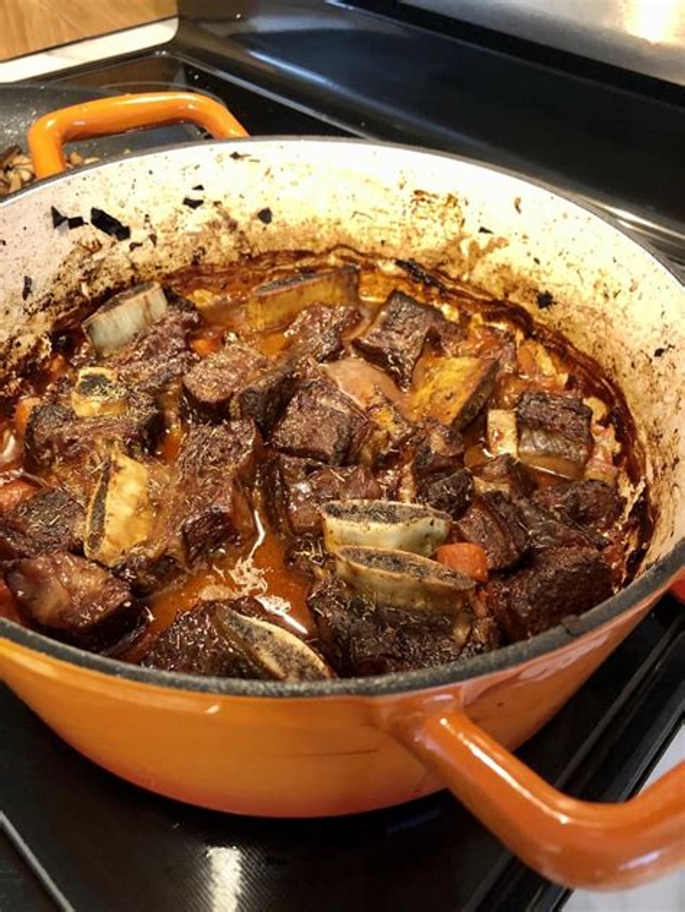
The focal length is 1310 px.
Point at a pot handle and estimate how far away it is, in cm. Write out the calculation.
Location: (125, 122)
Edges: (29, 139), (223, 107)
Apparent size = √((223 − 29)² + (139 − 107)²) = 197 px
Real size ≈ 9.7 cm
Depth = focal length × real size / apparent size = 1310 × 9.7 / 197 = 64.5 cm
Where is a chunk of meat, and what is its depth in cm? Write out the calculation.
Location: (234, 645)
Edges: (159, 636), (320, 656)
Apparent size = √((320 − 159)² + (656 − 636)²) = 162 px
Real size ≈ 6.1 cm
Depth = focal length × real size / apparent size = 1310 × 6.1 / 162 = 49.3 cm
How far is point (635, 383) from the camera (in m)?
0.607
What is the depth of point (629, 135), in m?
0.698
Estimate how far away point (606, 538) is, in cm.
58.2
